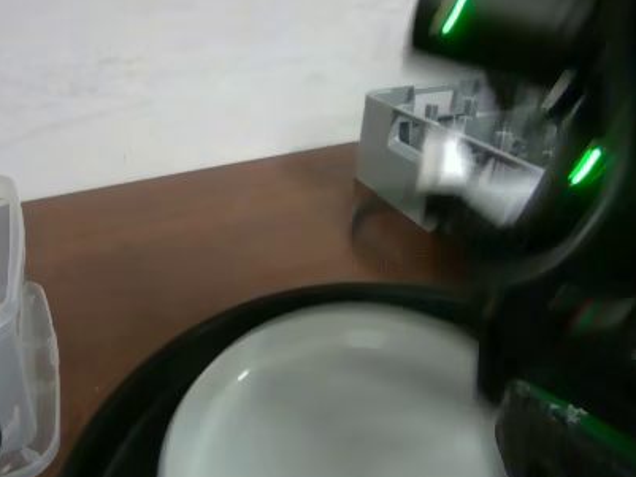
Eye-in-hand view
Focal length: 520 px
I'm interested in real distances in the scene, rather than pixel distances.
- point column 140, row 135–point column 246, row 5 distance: 198 millimeters
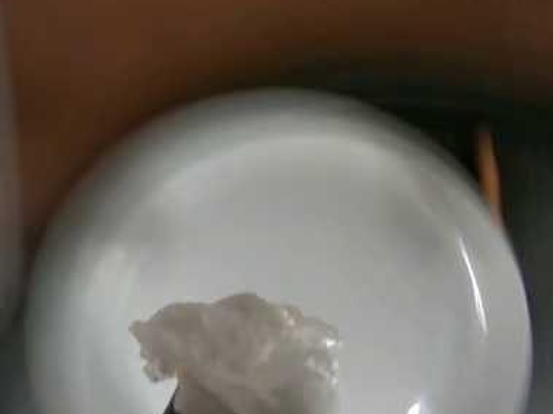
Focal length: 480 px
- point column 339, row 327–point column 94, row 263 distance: 103 millimeters
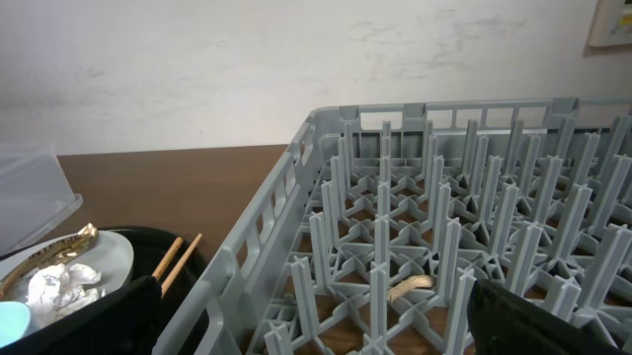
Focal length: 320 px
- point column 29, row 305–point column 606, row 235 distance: 477 millimeters
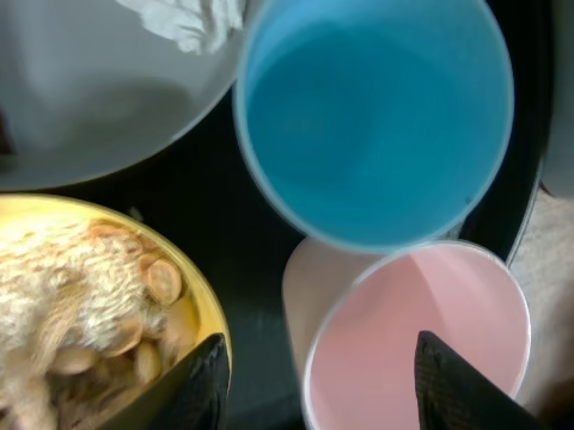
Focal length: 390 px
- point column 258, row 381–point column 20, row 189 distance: 134 millimeters
